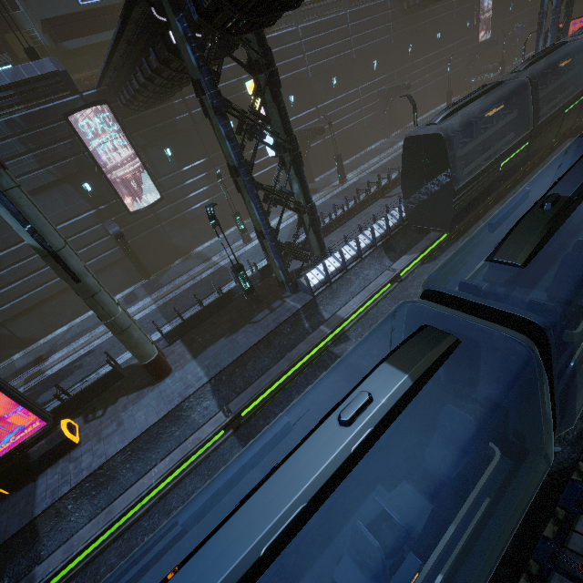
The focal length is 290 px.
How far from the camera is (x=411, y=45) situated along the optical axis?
3238cm

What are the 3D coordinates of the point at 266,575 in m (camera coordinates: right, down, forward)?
(-0.36, 4.03, 4.14)

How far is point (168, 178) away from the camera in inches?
867

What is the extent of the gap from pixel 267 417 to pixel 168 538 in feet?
14.7

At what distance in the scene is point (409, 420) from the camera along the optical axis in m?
5.25

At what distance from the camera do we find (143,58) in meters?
12.3

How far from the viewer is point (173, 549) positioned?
8.56 m

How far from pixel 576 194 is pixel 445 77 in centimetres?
4319

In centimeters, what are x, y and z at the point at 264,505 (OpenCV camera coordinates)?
(-28, 221, 301)

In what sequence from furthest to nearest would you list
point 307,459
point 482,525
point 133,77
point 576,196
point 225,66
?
1. point 225,66
2. point 133,77
3. point 576,196
4. point 482,525
5. point 307,459

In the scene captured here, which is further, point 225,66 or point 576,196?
point 225,66

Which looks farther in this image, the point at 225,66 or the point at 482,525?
the point at 225,66

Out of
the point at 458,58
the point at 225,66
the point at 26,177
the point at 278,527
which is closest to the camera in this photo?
the point at 278,527

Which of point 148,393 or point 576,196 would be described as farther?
point 148,393

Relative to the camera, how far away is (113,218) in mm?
20750

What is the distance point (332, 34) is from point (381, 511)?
3461 cm

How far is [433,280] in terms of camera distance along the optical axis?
46.3 feet

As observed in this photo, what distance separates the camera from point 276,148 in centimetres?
1312

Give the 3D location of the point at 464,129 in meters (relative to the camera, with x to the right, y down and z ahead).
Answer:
(8.42, -7.89, 14.22)

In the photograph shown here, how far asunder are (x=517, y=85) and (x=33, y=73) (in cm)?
2712

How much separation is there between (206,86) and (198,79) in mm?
735

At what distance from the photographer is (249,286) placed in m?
14.9

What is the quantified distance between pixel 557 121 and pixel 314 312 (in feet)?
65.1
